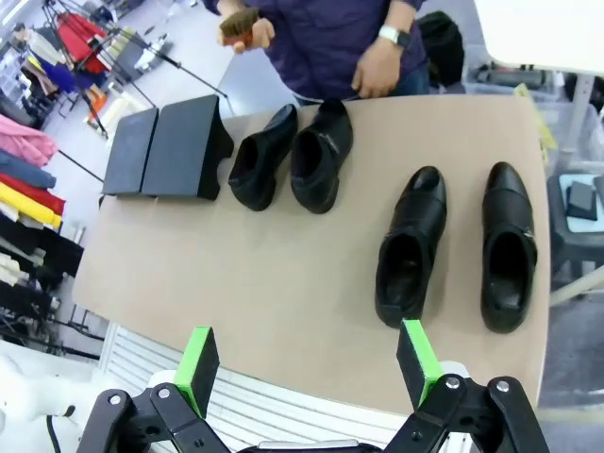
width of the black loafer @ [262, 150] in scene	0.09 meters.
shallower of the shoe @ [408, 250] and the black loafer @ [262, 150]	The shoe.
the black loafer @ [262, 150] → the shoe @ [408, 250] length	0.33 meters.
